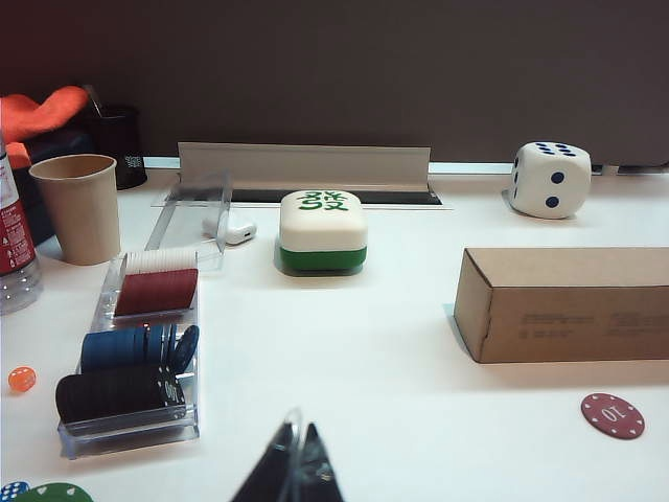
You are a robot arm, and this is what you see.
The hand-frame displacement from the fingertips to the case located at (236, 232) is 11 cm to the left, 15 cm down and 40 cm forward.
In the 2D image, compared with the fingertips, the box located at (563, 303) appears higher.
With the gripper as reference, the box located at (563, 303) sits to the right.
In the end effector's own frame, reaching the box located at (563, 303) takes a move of 17 cm to the right, 12 cm down and 22 cm forward.
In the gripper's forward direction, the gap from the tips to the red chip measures 16 cm.
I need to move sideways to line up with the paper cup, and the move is 24 cm to the left.
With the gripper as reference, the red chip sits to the right.
